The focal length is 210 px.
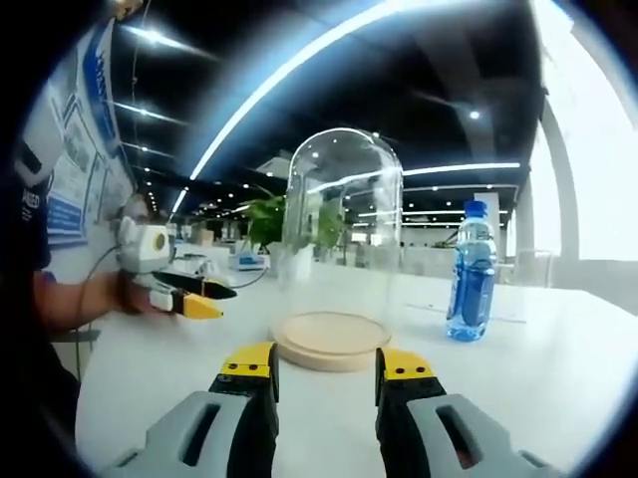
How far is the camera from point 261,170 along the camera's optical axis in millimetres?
4443

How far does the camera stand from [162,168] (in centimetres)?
378.0

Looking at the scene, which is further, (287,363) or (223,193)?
(223,193)

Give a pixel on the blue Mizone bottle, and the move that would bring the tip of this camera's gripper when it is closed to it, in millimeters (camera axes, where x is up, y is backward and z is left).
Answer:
[472, 274], offset (15, -112, -189)

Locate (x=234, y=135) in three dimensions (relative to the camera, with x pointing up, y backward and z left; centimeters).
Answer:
(198.2, -319.5, 167.1)

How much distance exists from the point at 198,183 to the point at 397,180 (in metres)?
5.648

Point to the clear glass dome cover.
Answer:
(342, 235)

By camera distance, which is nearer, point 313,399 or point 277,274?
point 313,399

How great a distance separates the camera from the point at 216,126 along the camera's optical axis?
9.010 ft

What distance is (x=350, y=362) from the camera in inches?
7.41

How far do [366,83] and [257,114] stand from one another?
1.700m

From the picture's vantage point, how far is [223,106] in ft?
7.559

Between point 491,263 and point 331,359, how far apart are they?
0.818 feet

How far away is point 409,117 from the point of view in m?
2.454

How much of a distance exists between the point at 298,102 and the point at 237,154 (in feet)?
6.519

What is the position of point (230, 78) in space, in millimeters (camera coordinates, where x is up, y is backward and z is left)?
(2104, -1819, 1210)

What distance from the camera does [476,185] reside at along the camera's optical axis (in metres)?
3.737

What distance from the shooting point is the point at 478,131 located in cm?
227.2

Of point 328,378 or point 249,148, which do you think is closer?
point 328,378
